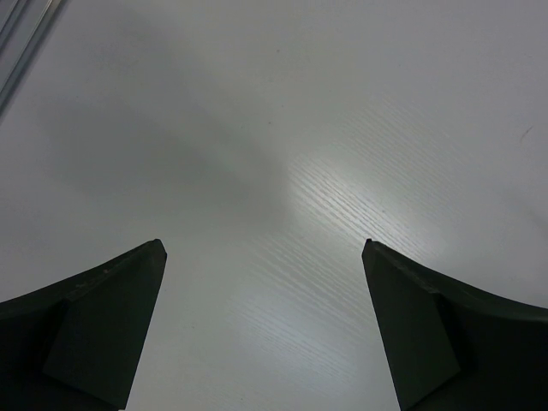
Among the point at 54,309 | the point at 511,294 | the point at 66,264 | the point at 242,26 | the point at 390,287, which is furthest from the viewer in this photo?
the point at 511,294

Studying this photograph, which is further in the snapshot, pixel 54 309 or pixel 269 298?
pixel 269 298

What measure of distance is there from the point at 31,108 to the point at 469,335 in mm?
296

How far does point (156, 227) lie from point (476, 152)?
0.27m

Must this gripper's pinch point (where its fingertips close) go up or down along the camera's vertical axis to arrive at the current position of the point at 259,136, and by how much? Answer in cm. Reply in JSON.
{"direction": "up", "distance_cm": 7.2}

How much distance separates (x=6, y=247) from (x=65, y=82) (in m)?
0.14

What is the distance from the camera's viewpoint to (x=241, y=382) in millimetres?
298

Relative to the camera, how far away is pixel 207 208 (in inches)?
10.46

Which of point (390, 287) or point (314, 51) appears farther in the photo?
point (314, 51)

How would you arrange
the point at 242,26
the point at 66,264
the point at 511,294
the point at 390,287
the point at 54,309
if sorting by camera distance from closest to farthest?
the point at 54,309 < the point at 390,287 < the point at 242,26 < the point at 66,264 < the point at 511,294

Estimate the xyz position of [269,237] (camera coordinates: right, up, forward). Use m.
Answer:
(-0.006, -0.026, 0.274)

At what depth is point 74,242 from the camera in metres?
0.26

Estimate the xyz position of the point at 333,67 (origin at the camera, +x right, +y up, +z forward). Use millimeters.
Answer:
(43, 105, 253)

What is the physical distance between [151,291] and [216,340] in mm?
174

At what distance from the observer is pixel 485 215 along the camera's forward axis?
0.938ft

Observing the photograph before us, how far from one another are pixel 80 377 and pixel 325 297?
0.23 metres

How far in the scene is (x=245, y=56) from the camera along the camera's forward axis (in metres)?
0.25

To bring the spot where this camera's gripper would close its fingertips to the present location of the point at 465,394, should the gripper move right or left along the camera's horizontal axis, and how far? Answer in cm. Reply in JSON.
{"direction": "right", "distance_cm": 4.8}

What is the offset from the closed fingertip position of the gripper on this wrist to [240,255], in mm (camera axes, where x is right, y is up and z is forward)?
(-24, -22, 126)

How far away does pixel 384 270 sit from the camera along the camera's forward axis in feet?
0.39

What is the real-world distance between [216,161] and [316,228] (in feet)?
0.32

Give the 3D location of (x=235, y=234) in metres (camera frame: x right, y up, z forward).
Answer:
(-0.034, -0.023, 0.271)

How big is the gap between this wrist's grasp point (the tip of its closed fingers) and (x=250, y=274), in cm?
13.6

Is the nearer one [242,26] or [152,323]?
[242,26]

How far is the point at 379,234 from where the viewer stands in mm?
281

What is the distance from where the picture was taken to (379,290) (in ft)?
0.41

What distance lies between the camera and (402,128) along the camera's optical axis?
266 mm
